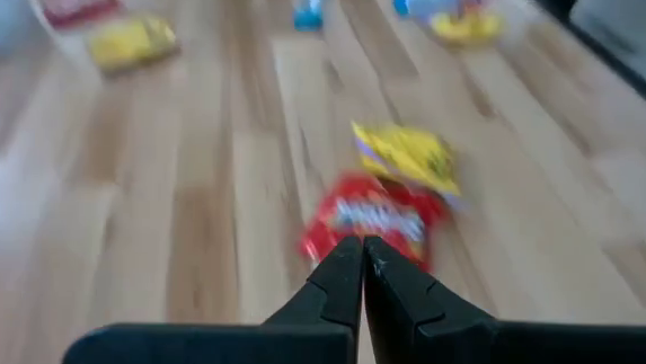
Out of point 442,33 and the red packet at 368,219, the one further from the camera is point 442,33.
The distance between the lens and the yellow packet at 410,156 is twenty-five centimetres.
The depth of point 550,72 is thirty-four centimetres.
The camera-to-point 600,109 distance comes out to thirty-one centimetres.
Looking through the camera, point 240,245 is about twenty-three centimetres away.
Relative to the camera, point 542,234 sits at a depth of twenty-three centimetres.
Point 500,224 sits twenty-four centimetres from the camera.
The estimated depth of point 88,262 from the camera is twenty-three centimetres.
